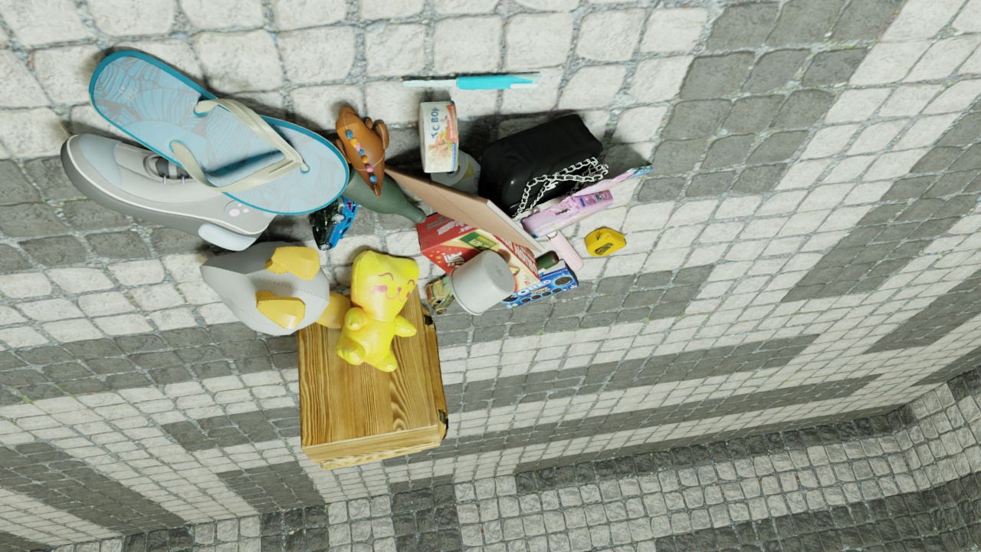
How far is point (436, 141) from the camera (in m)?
0.843
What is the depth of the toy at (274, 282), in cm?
109.4
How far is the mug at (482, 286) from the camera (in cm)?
110.7
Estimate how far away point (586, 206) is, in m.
0.987
